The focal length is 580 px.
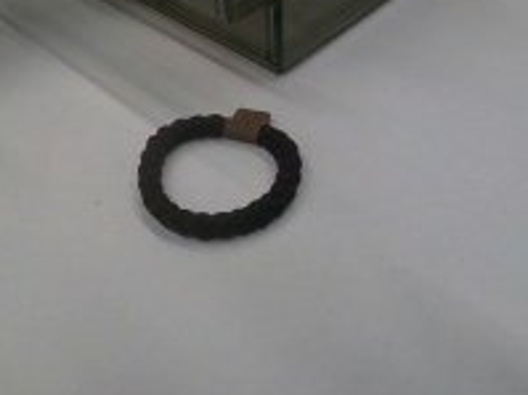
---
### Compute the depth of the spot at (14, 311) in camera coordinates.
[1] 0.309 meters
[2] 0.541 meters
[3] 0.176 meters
3

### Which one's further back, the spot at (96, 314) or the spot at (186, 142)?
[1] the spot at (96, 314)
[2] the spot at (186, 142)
2

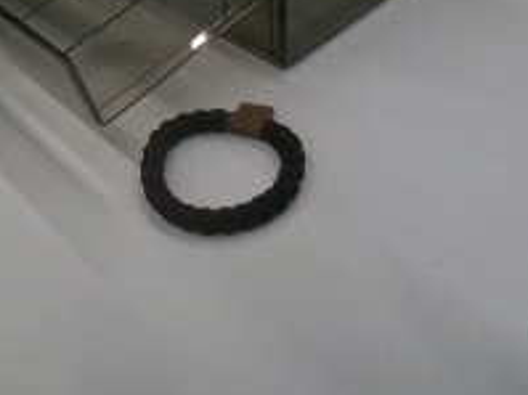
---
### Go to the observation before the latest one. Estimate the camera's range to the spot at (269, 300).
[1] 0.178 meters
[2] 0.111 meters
1

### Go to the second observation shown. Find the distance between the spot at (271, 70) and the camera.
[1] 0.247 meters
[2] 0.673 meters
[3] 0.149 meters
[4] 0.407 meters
1

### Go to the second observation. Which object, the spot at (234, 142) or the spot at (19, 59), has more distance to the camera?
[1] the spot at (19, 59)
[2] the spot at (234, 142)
1

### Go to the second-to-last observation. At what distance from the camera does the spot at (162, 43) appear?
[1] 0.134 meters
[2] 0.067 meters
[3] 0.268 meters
3

